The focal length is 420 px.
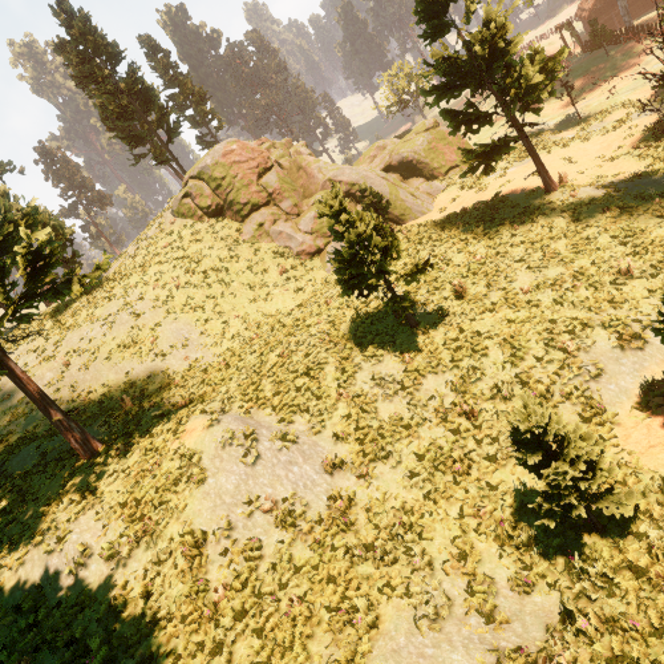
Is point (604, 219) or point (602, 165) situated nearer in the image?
point (604, 219)

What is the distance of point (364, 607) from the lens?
28.8 ft

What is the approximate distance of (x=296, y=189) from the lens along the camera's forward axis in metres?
29.0

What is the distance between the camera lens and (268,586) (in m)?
10.0

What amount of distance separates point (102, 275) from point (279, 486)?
25627 mm

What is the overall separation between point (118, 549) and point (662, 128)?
3091cm

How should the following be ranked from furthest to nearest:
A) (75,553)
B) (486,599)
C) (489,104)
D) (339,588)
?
(489,104), (75,553), (339,588), (486,599)

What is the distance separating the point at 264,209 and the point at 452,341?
17416 millimetres

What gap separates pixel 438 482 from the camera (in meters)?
11.6

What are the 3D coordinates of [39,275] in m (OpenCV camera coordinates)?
(-8.94, -1.74, 12.50)

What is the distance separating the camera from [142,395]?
20847 mm

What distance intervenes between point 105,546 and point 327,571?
6.35 meters

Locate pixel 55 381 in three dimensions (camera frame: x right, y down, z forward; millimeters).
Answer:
(-15546, 2744, 23369)

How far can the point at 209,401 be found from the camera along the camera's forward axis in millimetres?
16522

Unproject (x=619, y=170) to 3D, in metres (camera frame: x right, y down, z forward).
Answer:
(14.88, -8.44, 22.24)

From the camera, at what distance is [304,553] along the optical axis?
10.7 m

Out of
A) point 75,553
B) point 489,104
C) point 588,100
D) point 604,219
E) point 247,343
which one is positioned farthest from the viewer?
point 489,104

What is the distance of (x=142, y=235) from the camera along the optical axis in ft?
103

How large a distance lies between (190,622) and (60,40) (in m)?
47.2

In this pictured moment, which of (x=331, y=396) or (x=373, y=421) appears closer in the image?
(x=373, y=421)

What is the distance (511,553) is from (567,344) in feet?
21.6

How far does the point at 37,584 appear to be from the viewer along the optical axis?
11747 millimetres
